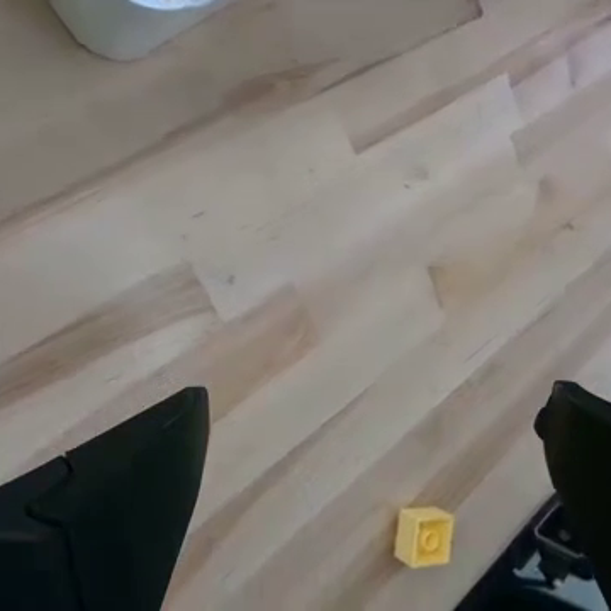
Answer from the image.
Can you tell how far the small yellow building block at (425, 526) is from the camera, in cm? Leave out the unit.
36.2
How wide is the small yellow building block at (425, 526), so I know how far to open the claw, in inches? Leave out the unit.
1.5
